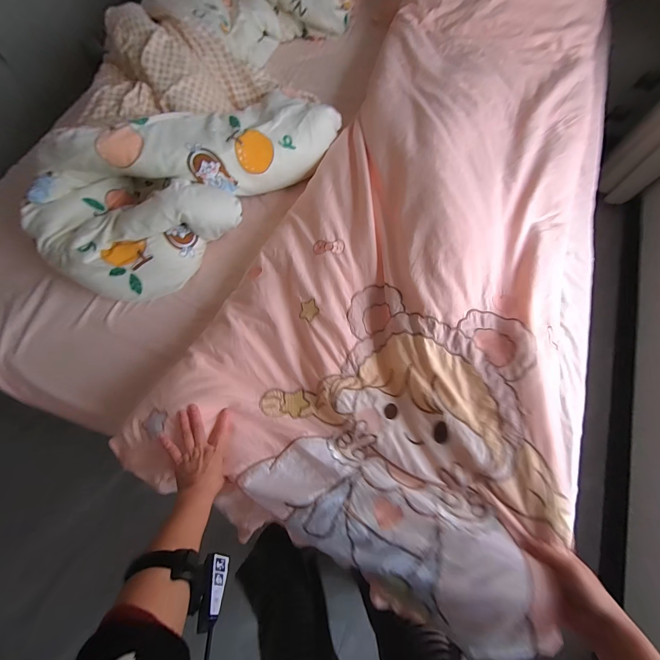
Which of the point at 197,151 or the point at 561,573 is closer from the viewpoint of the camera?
the point at 561,573

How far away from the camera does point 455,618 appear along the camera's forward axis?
37.5 centimetres

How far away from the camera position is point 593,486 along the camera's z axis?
3.478 feet

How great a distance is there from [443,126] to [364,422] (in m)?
0.734

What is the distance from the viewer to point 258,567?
2.151ft

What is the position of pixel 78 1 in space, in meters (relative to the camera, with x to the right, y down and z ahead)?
(-0.975, -1.270, 1.155)

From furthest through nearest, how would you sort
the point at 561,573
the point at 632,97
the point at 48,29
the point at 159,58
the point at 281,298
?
1. the point at 632,97
2. the point at 48,29
3. the point at 159,58
4. the point at 281,298
5. the point at 561,573

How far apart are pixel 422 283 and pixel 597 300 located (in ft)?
3.981

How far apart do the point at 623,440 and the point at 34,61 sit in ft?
8.169

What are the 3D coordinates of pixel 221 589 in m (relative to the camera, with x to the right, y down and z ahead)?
(-0.126, 0.299, 0.345)

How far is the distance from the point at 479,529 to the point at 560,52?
1276 millimetres

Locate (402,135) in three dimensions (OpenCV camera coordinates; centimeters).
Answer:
(18.1, -48.4, 74.1)

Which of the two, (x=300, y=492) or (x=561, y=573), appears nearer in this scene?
(x=561, y=573)

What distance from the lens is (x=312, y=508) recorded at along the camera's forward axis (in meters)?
0.459

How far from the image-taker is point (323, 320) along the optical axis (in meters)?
0.601

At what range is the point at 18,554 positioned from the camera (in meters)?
0.856

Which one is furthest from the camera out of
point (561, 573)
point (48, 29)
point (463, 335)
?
point (48, 29)

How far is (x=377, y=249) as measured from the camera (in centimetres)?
67.5

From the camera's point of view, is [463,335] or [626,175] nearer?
[463,335]

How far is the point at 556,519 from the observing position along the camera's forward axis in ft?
1.258

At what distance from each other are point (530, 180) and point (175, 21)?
1.036 meters

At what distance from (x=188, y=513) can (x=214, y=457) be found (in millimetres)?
97

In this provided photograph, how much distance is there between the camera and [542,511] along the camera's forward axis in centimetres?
39.0
